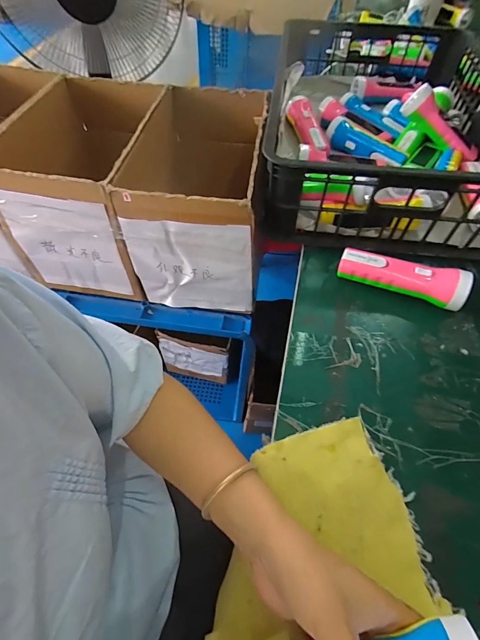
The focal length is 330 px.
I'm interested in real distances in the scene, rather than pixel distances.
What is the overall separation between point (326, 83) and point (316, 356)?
750 mm

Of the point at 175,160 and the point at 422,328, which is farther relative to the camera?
the point at 175,160

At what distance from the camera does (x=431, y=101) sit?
1.846 ft

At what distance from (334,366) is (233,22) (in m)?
1.231

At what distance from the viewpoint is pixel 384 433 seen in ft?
1.160

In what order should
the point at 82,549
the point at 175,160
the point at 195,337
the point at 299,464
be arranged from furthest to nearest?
the point at 195,337
the point at 175,160
the point at 299,464
the point at 82,549

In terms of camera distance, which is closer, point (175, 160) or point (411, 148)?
point (411, 148)

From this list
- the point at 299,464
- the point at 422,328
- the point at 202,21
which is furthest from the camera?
the point at 202,21

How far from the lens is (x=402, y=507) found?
312 millimetres

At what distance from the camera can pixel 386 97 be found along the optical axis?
72.0cm

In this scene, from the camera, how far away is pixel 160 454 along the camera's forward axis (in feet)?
1.025

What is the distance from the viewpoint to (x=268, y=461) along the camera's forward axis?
0.337 m

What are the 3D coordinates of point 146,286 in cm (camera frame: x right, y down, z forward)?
(-18.1, -6.6, 63.4)

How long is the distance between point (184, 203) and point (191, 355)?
2.011 feet

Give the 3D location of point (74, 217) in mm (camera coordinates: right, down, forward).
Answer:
(-259, -160, 508)

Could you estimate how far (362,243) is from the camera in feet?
1.648

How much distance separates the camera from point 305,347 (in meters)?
0.415

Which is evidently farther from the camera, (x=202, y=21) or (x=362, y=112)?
(x=202, y=21)

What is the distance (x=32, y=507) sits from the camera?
19.3cm

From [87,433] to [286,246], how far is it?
122.4 cm

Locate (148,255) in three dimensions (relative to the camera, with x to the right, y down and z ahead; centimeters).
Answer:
(-15.6, -11.1, 55.7)

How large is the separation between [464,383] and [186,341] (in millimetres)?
698

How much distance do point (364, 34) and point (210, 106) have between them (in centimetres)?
39.2
